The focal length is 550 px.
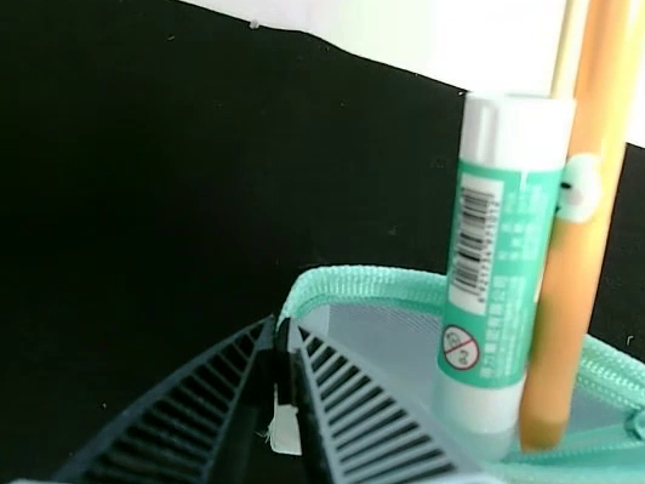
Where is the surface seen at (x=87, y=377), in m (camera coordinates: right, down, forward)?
(-0.114, 0.066, 0.267)

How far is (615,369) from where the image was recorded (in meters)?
0.16

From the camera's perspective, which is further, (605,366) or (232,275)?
(232,275)

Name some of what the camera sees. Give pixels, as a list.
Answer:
- orange pencil (574, 243)

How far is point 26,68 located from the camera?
0.30 m

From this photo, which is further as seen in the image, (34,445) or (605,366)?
(34,445)

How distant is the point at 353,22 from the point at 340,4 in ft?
0.04

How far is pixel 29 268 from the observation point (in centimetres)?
27.5

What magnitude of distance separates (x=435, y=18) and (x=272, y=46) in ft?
0.33

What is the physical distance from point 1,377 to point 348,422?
23.1 cm

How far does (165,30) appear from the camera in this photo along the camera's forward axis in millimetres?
315

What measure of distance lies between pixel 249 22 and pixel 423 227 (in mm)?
156

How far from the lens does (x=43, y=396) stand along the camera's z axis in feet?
0.86

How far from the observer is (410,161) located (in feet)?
1.04

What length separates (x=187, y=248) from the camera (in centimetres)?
28.9

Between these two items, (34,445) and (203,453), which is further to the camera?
(34,445)

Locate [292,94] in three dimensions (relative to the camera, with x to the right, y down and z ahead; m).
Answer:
(-0.017, -0.085, 0.318)

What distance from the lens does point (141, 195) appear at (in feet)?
0.96
